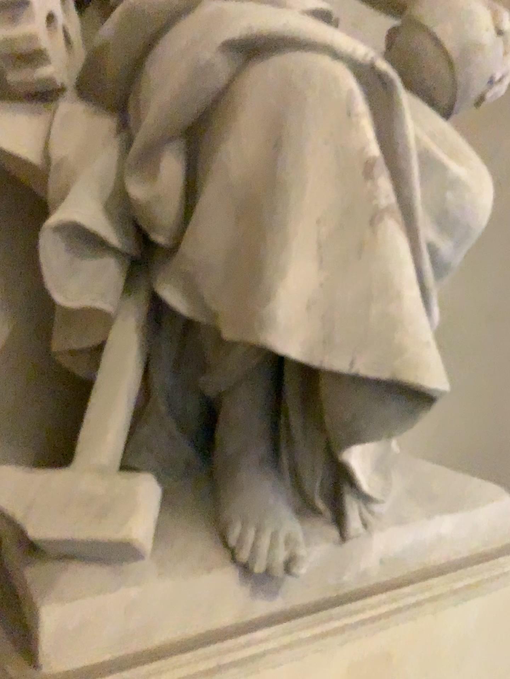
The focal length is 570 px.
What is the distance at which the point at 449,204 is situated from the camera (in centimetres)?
138

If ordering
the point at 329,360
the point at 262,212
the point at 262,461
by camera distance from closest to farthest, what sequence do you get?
the point at 329,360
the point at 262,212
the point at 262,461

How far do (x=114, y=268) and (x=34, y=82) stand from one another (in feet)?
1.70

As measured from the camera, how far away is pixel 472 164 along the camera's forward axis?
1440 mm

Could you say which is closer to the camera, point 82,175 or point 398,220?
point 398,220

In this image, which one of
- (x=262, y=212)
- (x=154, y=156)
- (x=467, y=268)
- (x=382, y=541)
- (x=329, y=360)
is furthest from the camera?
(x=467, y=268)

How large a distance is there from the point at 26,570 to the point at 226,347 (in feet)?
2.00

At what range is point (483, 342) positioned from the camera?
258cm

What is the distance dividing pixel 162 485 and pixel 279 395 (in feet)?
1.29

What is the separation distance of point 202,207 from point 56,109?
0.63 meters

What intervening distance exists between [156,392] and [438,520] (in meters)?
0.86

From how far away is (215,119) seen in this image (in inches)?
44.6

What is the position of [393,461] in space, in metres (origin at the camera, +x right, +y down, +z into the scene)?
(0.43, 0.39, 1.78)

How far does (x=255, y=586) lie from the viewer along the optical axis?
4.16 ft

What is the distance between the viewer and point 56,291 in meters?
1.34

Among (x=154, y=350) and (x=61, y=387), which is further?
(x=61, y=387)

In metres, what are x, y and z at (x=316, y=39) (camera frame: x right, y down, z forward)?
(0.11, -0.54, 1.04)

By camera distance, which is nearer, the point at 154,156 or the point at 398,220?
the point at 398,220

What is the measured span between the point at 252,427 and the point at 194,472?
26 centimetres

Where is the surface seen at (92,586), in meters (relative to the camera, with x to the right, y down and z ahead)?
(-0.31, 0.48, 1.11)

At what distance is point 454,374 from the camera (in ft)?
8.61

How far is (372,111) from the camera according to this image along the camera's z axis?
1.07 metres

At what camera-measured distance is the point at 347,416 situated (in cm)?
100
